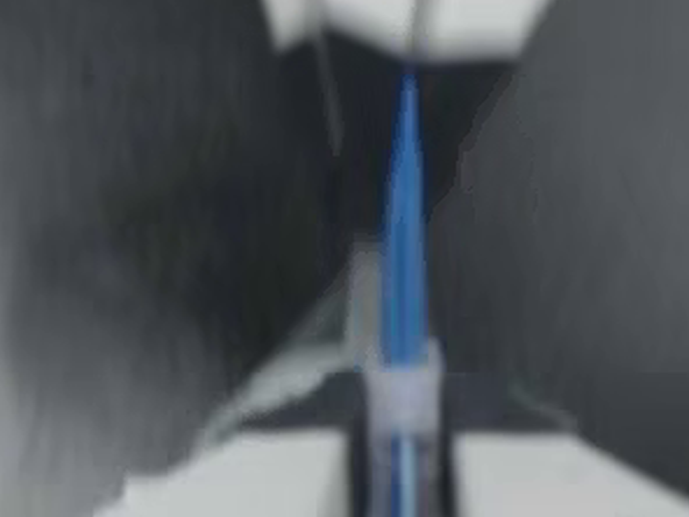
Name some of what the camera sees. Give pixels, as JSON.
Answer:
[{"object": "pale slider", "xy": [396, 401]}, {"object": "strip", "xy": [403, 222]}]

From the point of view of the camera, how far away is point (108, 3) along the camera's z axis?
0.354 metres

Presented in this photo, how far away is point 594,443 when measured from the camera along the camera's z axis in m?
0.337

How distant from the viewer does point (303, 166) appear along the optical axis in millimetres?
346

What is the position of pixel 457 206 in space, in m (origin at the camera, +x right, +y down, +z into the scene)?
(0.027, -0.012, 0.353)

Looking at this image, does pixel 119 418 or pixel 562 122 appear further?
pixel 562 122

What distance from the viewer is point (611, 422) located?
339mm

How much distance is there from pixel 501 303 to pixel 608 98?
64 mm

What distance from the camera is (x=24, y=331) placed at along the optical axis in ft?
1.051

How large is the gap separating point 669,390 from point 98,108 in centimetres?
14.7

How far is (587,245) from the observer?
0.355m

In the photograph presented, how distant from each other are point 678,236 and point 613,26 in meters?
0.059

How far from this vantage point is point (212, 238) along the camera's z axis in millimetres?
336

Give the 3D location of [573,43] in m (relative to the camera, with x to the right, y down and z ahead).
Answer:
(0.058, -0.054, 0.377)

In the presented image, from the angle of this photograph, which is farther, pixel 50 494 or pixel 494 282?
pixel 494 282

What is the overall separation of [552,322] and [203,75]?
0.100 m

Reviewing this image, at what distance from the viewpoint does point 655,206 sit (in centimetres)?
36.3
